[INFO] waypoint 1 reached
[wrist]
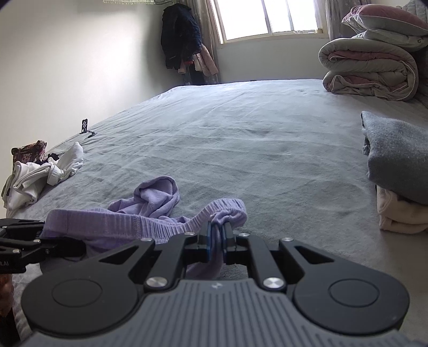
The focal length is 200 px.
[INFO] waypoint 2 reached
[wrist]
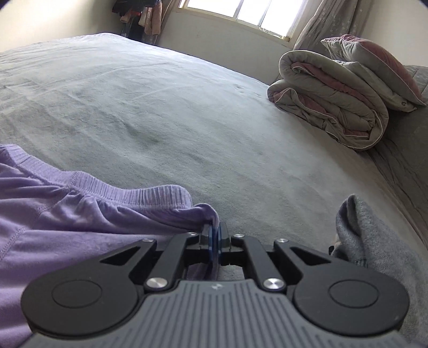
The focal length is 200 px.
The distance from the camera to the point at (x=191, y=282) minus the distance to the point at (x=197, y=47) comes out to -190.3 cm.
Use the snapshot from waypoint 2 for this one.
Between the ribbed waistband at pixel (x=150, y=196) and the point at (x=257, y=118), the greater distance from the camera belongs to the point at (x=257, y=118).
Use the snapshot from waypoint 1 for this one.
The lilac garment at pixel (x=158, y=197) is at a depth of 25.6 cm.
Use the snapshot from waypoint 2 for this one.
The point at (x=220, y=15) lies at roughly 173.6 cm from the camera.
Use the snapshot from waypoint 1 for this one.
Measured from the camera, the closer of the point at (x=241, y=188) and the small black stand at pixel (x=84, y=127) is the point at (x=241, y=188).
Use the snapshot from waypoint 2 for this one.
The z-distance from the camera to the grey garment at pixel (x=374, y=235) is 10.4 cm.
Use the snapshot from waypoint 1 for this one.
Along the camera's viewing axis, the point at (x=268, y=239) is 19.2 cm out.
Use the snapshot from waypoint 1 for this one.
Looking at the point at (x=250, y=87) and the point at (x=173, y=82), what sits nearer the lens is the point at (x=250, y=87).
